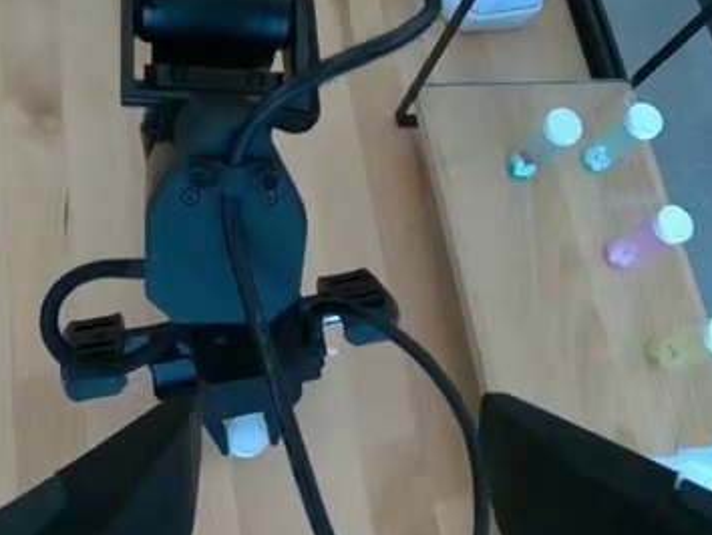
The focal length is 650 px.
Along the image's vertical axis, the pink bottle at <664, 230> is displaced from the white ribbed cap at <562, 125> in this direction: down.
The white ribbed cap at <562, 125> is out of line with the gripper, and to fix that it must be moved in the image to the left.
To bring the pink bottle at <664, 230> to the horizontal middle of the image, push it to the left.
